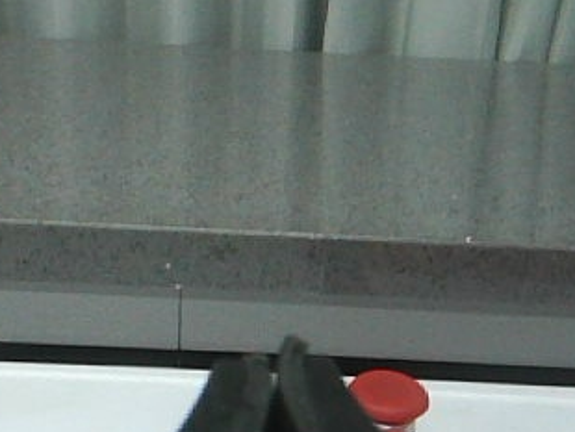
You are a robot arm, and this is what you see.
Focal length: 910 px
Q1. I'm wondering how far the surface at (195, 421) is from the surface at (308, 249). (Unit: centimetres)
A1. 45.3 centimetres

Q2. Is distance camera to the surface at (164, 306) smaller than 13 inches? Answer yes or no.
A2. No

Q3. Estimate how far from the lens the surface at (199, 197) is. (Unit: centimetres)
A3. 60.7 centimetres

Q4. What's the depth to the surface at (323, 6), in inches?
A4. 45.3 inches

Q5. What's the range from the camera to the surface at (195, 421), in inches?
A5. 4.1 inches

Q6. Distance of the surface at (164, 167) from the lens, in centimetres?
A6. 66.2 centimetres

